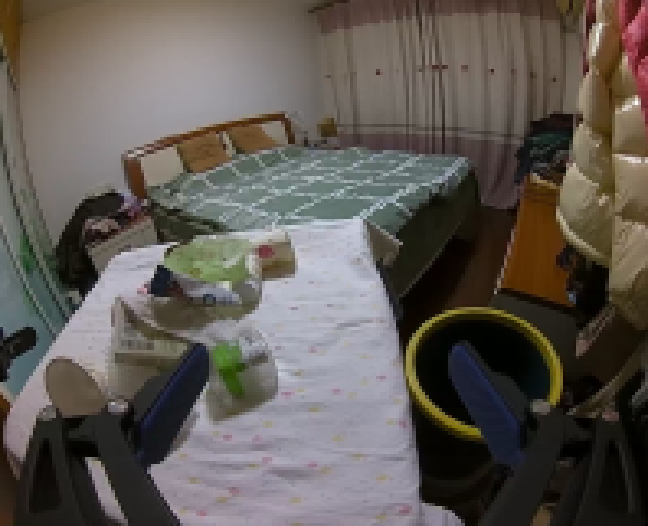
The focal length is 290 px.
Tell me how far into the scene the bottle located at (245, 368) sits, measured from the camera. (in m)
0.27
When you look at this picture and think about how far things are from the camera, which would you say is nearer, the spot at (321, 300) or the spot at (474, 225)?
spot at (321, 300)
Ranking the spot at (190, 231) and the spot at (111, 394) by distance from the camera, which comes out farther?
spot at (190, 231)
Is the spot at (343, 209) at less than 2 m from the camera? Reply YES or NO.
YES
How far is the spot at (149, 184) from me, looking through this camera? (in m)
2.13
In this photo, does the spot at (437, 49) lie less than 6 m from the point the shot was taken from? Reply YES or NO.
YES
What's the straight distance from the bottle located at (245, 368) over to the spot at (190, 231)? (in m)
1.52
